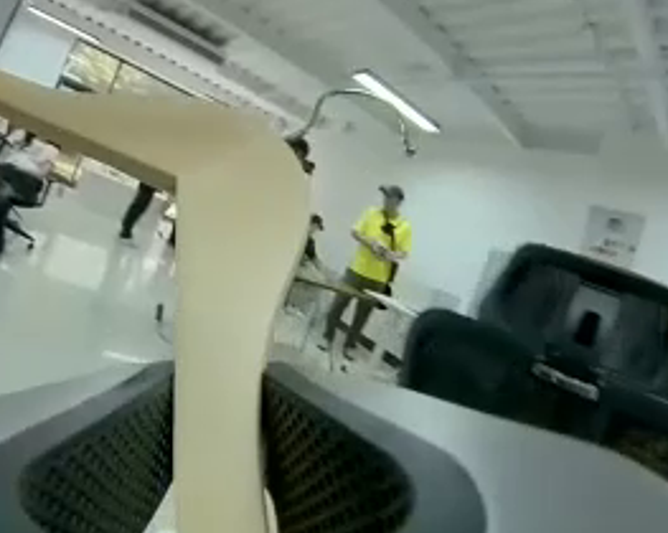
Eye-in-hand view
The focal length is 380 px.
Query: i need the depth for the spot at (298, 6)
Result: 283.9 cm
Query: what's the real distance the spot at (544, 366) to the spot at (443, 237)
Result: 362.3 cm
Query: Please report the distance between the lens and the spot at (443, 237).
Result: 402.7 cm
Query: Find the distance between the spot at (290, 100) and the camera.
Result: 478.0 cm
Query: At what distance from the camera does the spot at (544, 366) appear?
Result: 52.5 cm
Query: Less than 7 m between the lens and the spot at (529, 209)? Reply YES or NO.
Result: YES
